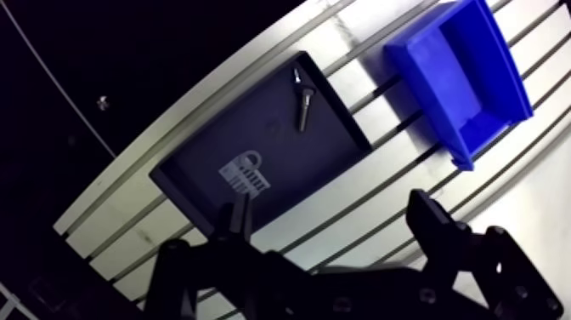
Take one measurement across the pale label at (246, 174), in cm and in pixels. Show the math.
Real span ≈ 5.1 cm
Opposite edges: (235, 157), (260, 193)
Apparent span = √((260 − 235)² + (193 − 157)²) = 44 px
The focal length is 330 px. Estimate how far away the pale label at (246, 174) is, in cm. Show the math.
Distance from the camera = focal length × real span / apparent span = 330 × 5.1 / 44 = 38.2 cm
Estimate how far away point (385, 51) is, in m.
0.321
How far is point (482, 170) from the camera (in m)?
0.371
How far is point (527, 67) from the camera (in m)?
0.319
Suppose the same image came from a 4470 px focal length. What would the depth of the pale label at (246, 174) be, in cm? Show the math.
Distance from the camera = focal length × real span / apparent span = 4470 × 5.1 / 44 = 518.1 cm
